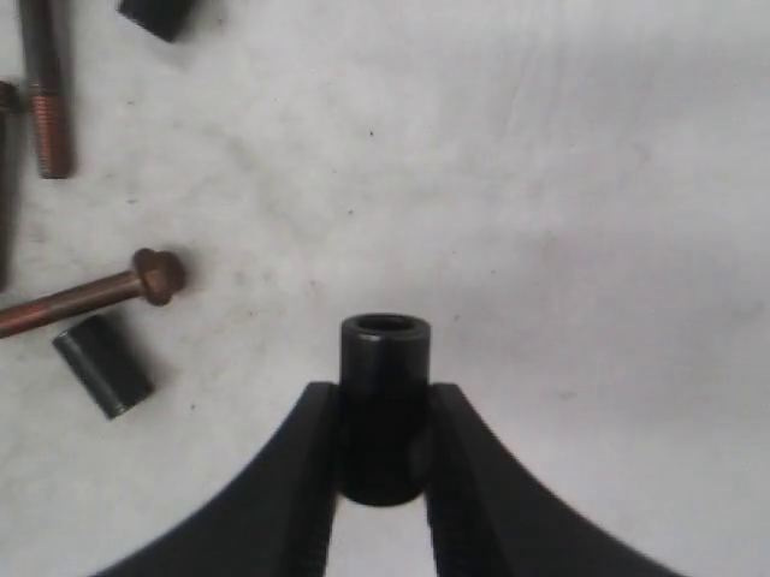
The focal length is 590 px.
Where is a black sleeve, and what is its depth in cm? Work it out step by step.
Location: (385, 350)
Endpoints: (380, 505), (385, 314)
Apparent span = √((385 - 380)² + (505 - 314)²) = 191 px
Physical span ≈ 3.6 cm
Distance from the camera = focal length · physical span / apparent span = 590 · 3.6 / 191 = 11.1 cm
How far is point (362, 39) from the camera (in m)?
0.195
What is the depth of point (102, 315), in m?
0.215
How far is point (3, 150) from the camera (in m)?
0.201
